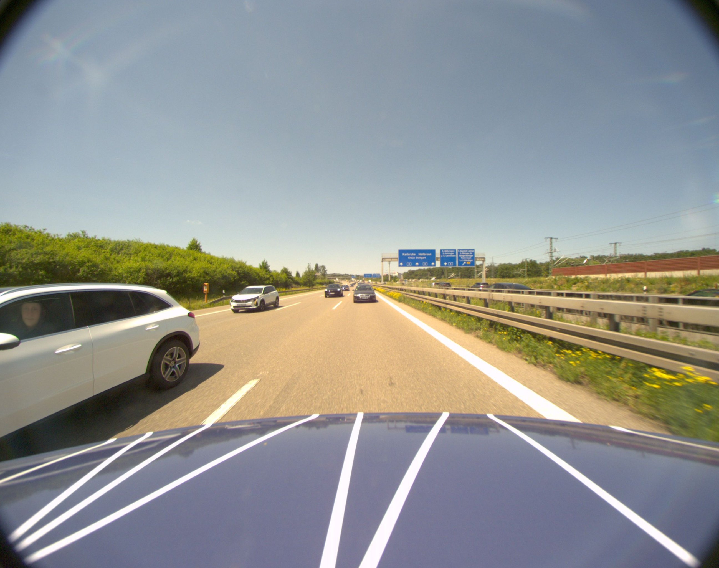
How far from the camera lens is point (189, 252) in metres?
39.3

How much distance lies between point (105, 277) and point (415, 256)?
52158mm

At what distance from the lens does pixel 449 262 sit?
2358 inches

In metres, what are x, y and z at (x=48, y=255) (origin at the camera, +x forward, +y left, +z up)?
(17.86, 22.12, 2.24)

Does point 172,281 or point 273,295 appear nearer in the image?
point 273,295

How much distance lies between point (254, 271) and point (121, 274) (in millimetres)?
26323

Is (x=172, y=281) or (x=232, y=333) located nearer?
(x=232, y=333)

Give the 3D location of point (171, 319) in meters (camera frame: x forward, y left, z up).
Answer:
(4.21, 3.16, -0.54)

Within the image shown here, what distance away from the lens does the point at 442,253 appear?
5990 centimetres

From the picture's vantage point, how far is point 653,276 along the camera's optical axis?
3246 centimetres

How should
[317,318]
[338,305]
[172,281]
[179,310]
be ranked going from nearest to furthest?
[179,310] < [317,318] < [338,305] < [172,281]

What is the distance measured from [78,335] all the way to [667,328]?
22.2 ft

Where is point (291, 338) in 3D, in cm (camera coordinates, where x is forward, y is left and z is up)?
(796, 220, -163)

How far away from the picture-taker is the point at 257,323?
11.1 meters

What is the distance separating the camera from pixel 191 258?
1401 inches

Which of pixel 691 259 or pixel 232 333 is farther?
pixel 691 259

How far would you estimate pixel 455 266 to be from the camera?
5996cm

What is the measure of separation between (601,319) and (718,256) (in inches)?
1635

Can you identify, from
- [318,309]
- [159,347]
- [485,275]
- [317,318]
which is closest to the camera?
[159,347]

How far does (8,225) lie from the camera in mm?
19800

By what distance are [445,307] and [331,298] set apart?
67.5 feet

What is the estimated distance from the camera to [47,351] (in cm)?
234

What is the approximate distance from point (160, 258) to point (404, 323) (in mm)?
32525
